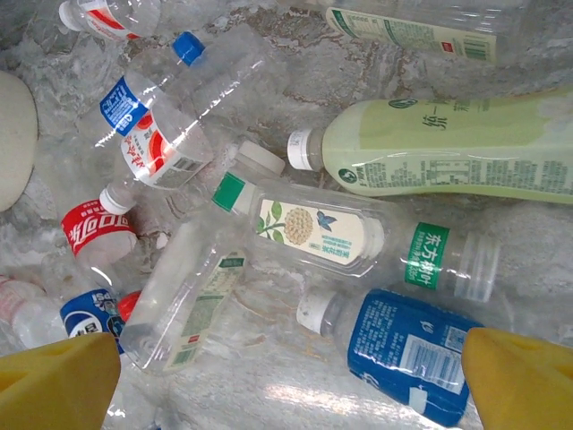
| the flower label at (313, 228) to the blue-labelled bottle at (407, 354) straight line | 92 mm |
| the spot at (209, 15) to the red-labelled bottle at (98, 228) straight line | 246 mm |
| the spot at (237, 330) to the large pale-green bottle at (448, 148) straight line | 239 mm |
